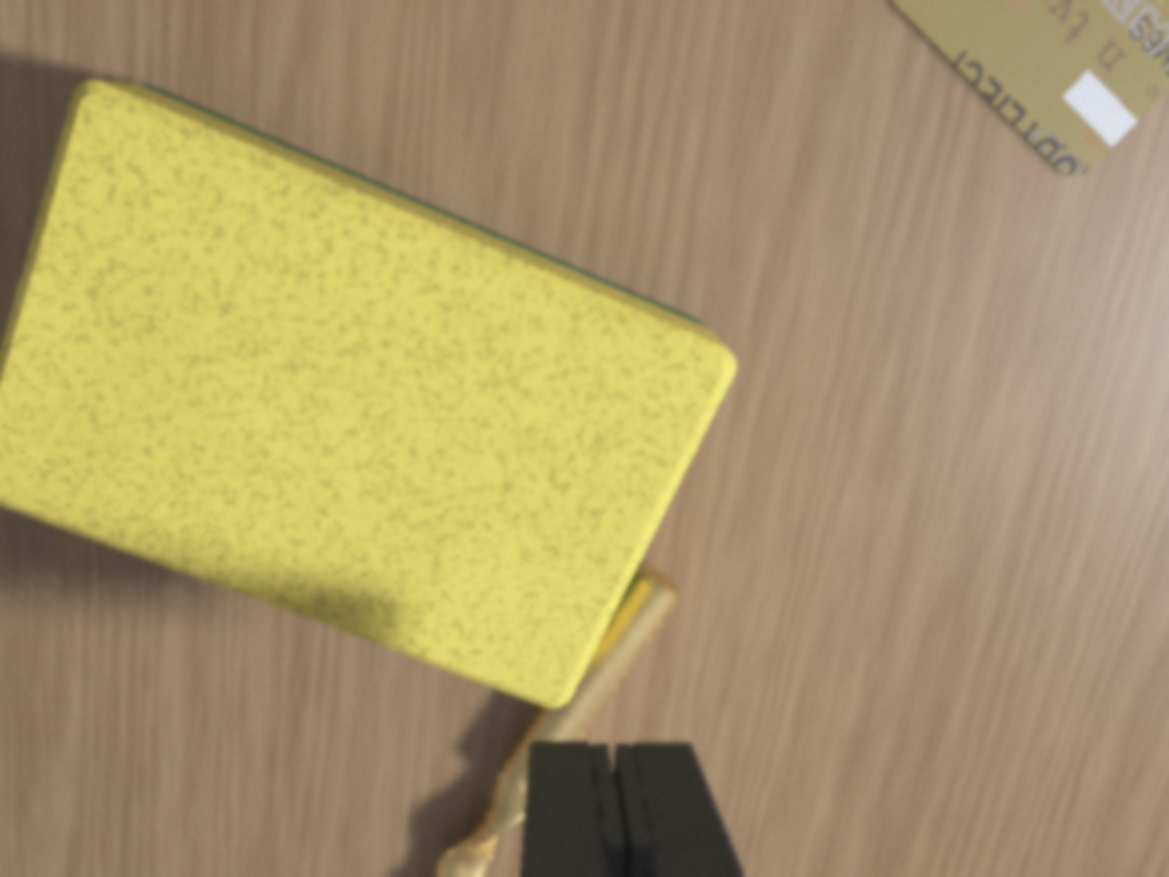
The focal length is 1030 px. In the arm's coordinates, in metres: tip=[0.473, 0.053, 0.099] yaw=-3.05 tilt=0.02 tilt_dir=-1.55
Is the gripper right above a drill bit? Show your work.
Drill bit: pixel (571, 719)
Spot straight below the gripper: (577, 611)
Gap right in the image ≈ -0.001 m
Gap up in the image ≈ -0.016 m
Image right, in the arm's axes = (cos(yaw), sin(yaw)) = (cos(-3.05), sin(-3.05)) = (-0.996, -0.091)
Image up, in the arm's axes = (-sin(yaw), cos(yaw)) = (0.091, -0.996)
Move = gap right * image right + gap up * image up = -0.001 * (-0.996, -0.091) + (-0.016) * (0.091, -0.996) = (0.000, 0.016) m
Goal = tip + move = (0.473, 0.053) + (0.000, 0.016) = (0.473, 0.069) m
Distance to move = sqrt(0.000^2 + 0.016^2) = 0.016 m
Lined up (within 0.02 m)? 0.016 < 0.02, so yes
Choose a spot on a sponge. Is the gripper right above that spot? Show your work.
Sponge: pixel (337, 395)
Spot straight below the gripper: (577, 611)
Gap right in the image ≈ -0.039 m
Gap up in the image ≈ 0.048 m
Image right, in the arm's axes = (cos(yaw), sin(yaw)) = (cos(-3.05), sin(-3.05)) = (-0.996, -0.091)
Image up, in the arm's axes = (-sin(yaw), cos(yaw)) = (0.091, -0.996)
Move = gap right * image right + gap up * image up = -0.039 * (-0.996, -0.091) + 0.048 * (0.091, -0.996) = (0.043, -0.044) m
Goal = tip + move = (0.473, 0.053) + (0.043, -0.044) = (0.516, 0.009) m
Distance to move = sqrt(0.043^2 + (-0.044)^2) = 0.062 m
Lined up (within 0.02 m)? 0.062 >= 0.02, so no
